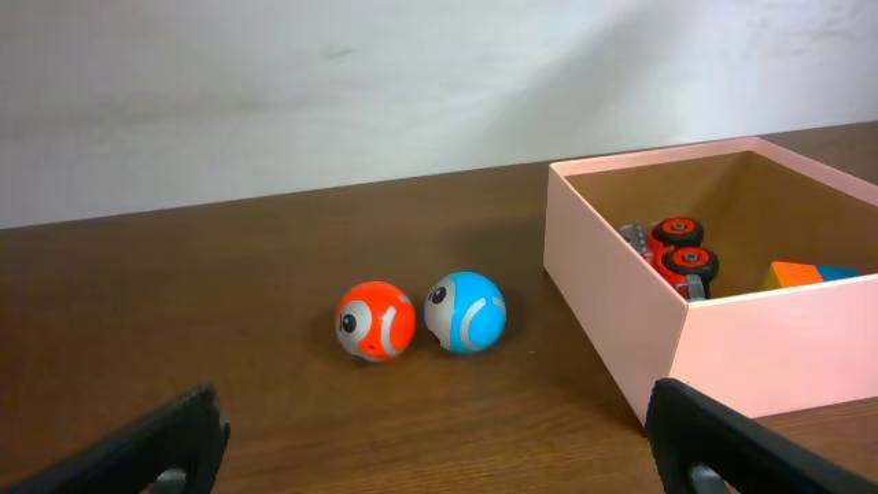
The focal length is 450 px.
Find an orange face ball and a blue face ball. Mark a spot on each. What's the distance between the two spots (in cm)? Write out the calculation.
Orange face ball: pixel (376, 309), depth: about 30.4 cm
Blue face ball: pixel (464, 306), depth: about 30.1 cm
Gap across the image: about 6.0 cm
Depth gap = 30.4 - 30.1 = 0.3 cm
Total distance = sqrt(gap across the image^2 + depth gap^2) = sqrt(6.0^2 + 0.3^2) = 6.0 cm
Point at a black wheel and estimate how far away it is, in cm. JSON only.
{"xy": [678, 232], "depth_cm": 33.0}
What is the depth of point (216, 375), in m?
0.336
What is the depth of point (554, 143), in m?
0.627
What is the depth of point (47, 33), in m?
0.486
